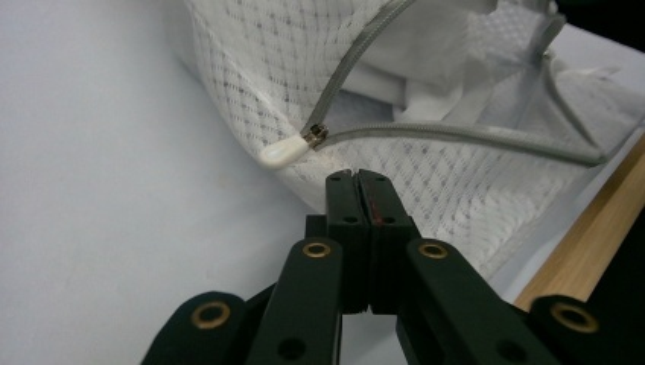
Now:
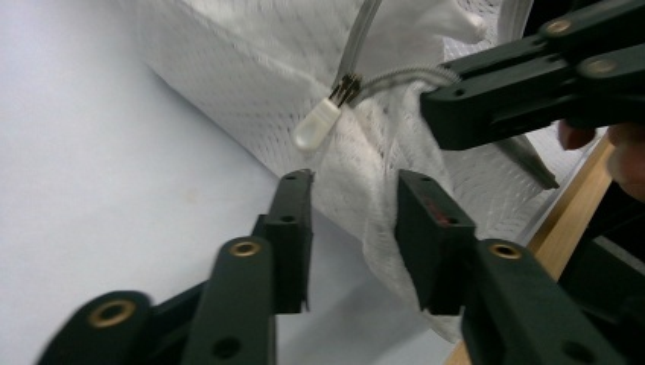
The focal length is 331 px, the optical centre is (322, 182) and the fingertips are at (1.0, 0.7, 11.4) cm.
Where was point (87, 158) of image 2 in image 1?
[125, 149]
